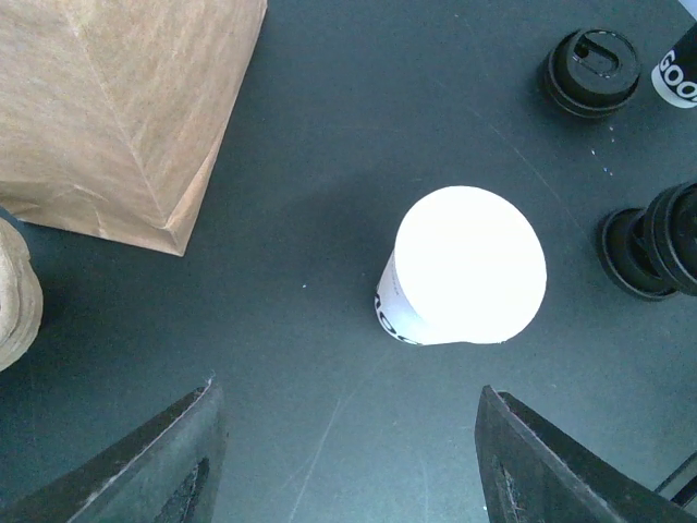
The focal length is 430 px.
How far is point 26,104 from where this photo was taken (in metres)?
0.172

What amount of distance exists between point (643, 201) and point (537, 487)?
434mm

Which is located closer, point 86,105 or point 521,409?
point 521,409

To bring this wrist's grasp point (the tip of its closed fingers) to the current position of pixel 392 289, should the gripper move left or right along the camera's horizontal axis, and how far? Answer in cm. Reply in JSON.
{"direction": "right", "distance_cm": 2.4}

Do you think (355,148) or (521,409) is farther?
(355,148)

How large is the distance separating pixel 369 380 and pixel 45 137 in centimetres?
24.2

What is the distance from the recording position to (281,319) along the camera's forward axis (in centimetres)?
31.5

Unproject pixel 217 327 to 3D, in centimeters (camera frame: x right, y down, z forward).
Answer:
(-9.5, 4.5, 30.6)

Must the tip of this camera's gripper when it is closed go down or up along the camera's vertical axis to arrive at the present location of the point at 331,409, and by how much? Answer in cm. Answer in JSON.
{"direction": "down", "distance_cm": 6.9}

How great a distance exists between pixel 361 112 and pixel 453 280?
8.65 inches

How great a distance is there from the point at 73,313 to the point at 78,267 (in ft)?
0.109

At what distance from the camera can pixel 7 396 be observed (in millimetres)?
270

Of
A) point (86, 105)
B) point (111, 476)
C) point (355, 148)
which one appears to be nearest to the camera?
point (111, 476)

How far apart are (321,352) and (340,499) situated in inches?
3.87

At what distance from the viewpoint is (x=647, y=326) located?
1.194 ft

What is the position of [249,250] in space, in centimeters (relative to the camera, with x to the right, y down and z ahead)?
(-7.6, -1.1, 32.7)

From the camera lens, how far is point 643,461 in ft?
1.071

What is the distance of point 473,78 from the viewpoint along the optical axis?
0.418 metres

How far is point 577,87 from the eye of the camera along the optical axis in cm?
39.0

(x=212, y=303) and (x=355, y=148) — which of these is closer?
(x=212, y=303)

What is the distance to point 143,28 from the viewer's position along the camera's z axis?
0.156 meters

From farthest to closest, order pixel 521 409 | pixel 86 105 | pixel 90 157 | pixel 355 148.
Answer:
pixel 355 148
pixel 90 157
pixel 86 105
pixel 521 409

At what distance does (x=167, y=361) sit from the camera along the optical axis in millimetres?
293

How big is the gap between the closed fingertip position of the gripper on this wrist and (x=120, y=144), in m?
0.156

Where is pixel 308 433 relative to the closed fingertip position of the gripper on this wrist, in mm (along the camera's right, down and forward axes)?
(-29, 83, 198)

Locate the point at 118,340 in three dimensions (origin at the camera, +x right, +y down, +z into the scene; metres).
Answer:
(-0.159, 0.052, 0.292)

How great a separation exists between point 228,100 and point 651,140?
1.366 ft
